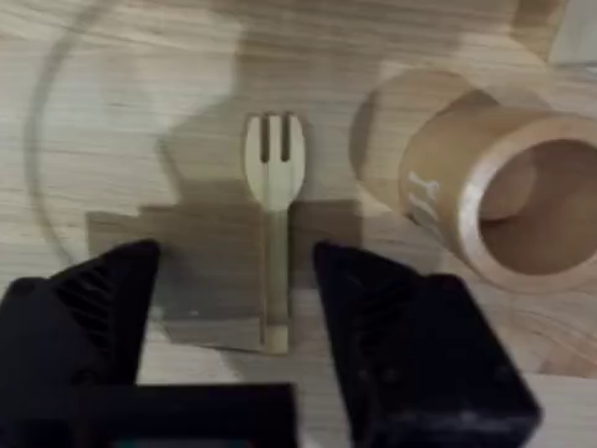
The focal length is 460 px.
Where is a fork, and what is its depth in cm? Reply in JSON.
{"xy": [275, 137], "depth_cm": 19.1}
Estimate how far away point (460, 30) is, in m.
0.178
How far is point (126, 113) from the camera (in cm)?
19.3
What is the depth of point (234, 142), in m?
0.195
